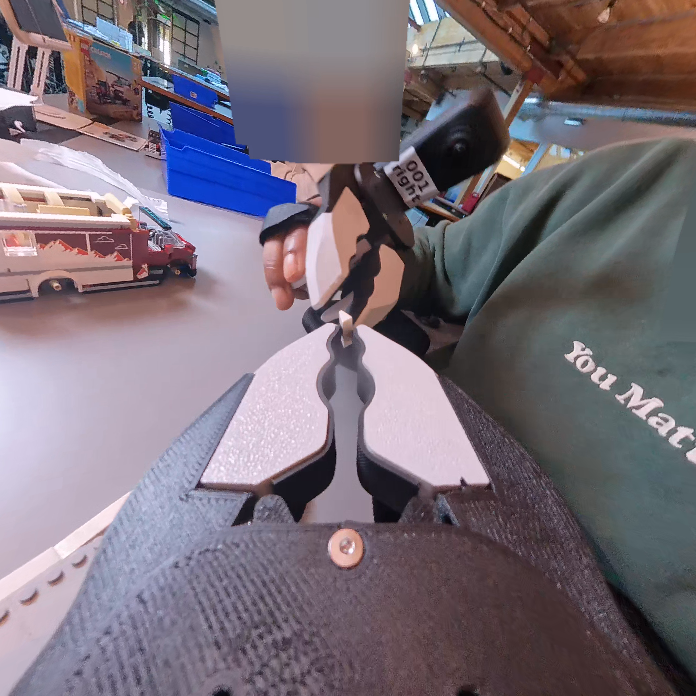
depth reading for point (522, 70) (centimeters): 434.1
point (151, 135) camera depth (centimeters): 81.8
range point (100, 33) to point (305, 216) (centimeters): 714.3
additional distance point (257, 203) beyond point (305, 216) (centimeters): 53.8
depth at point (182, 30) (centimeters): 446.7
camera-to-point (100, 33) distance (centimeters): 430.7
